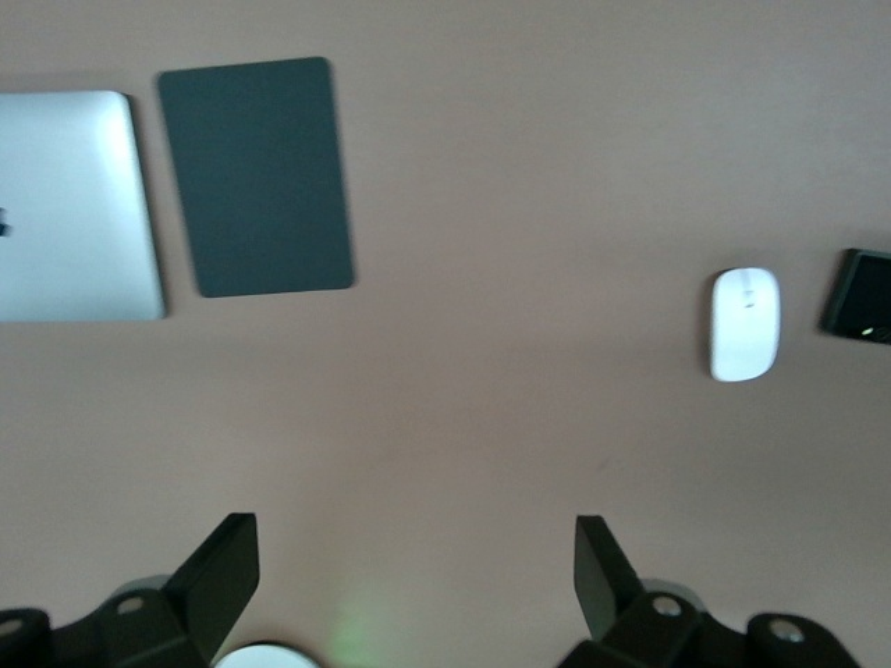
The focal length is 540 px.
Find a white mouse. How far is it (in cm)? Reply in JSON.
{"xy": [746, 292], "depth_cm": 49.7}
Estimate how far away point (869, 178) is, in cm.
48.7
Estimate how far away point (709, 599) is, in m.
0.619
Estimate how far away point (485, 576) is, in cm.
62.1
